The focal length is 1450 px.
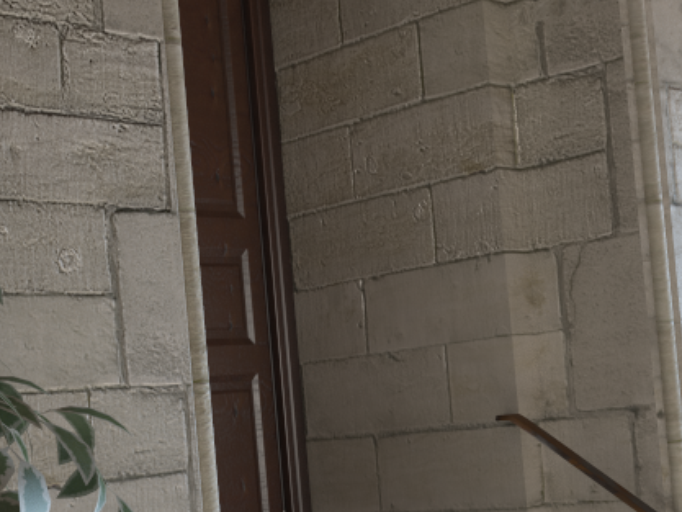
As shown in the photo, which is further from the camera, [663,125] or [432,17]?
[432,17]

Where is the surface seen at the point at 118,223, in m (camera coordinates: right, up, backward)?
(-0.33, 0.05, -2.26)

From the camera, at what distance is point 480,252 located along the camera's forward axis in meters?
3.51

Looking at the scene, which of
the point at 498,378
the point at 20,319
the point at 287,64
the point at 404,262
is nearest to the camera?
the point at 20,319

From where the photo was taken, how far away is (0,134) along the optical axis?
215 centimetres

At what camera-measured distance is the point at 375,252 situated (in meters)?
3.78

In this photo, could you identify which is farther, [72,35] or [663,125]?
[663,125]

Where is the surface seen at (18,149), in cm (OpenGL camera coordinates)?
(-46, 15, -216)

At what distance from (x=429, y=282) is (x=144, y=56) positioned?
1.45 metres

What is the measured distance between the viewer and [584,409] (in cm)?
337

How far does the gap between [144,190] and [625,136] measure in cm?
139

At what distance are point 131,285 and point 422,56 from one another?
159 centimetres

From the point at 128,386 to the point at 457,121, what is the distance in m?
1.57

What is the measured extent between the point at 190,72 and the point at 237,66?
162mm

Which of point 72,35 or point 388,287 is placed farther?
point 388,287

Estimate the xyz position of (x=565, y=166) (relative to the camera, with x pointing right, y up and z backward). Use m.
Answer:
(0.53, 0.21, -3.43)

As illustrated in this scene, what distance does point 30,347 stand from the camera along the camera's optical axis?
213 cm

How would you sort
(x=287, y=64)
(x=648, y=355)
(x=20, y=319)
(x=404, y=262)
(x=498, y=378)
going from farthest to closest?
(x=287, y=64), (x=404, y=262), (x=498, y=378), (x=648, y=355), (x=20, y=319)

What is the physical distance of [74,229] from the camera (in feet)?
7.23

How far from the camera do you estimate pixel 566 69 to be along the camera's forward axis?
3433mm

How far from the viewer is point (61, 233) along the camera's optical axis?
219cm

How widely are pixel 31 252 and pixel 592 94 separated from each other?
5.38 feet

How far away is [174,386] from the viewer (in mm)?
2284
